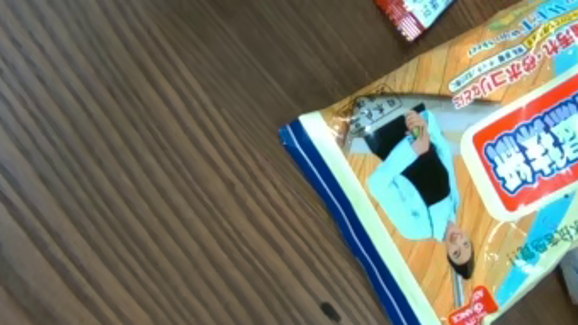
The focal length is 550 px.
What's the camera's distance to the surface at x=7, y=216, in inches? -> 9.4 in
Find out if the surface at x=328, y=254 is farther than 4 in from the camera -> yes
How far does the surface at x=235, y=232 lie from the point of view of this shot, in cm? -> 25.8 cm
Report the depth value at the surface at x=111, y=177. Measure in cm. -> 24.6 cm
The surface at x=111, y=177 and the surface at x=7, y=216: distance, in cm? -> 4.6 cm
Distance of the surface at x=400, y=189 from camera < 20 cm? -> no
